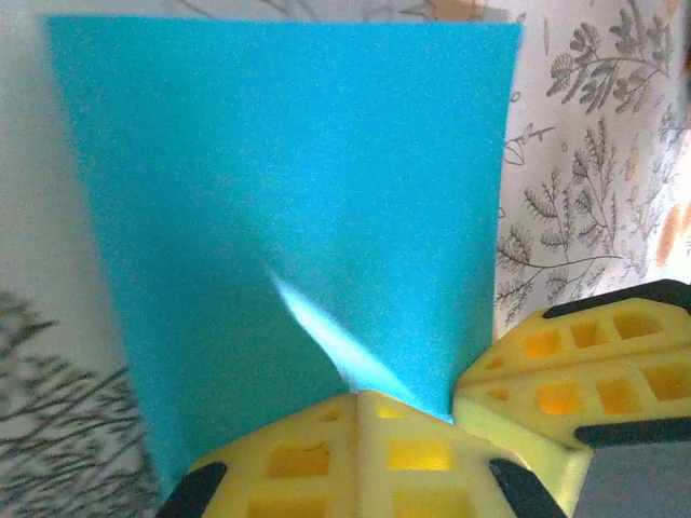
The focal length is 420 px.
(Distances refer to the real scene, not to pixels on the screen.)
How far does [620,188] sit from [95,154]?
19.2 centimetres

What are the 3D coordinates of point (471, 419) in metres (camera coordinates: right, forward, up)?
(0.034, 0.116, -0.044)

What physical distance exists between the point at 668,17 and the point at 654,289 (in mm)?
118

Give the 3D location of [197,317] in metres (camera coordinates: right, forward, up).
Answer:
(-0.023, 0.064, -0.009)

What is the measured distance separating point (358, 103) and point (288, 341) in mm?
45

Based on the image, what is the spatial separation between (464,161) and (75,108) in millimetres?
78

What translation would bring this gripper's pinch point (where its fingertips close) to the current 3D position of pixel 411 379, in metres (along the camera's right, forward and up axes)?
(0.014, 0.013, 0.004)

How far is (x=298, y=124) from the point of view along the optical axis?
67 mm

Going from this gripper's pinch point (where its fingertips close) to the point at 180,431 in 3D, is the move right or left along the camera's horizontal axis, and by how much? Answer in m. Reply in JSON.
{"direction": "left", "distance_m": 0.029}

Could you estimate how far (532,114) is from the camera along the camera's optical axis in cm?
11.4

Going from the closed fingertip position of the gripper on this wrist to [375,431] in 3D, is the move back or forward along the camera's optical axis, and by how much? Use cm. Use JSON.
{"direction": "back", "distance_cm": 2.1}

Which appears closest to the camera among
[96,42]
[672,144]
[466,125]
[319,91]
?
[96,42]

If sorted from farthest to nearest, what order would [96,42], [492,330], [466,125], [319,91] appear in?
[492,330]
[466,125]
[319,91]
[96,42]

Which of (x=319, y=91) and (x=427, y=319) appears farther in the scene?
(x=427, y=319)

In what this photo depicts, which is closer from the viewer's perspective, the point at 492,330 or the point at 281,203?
the point at 281,203

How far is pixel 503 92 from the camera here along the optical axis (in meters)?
0.103

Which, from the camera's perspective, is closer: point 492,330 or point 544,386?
point 544,386

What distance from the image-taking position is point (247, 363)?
0.072 meters

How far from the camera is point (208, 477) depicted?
0.198 ft

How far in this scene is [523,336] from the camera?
126 mm

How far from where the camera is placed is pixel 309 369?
0.270 feet

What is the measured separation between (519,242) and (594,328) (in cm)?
3.2

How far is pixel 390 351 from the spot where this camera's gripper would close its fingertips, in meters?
0.016

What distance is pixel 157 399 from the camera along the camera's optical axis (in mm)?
63

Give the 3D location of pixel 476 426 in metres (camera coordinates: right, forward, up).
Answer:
(0.035, 0.115, -0.046)

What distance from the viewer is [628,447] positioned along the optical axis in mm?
85

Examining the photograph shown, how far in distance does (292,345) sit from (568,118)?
111mm
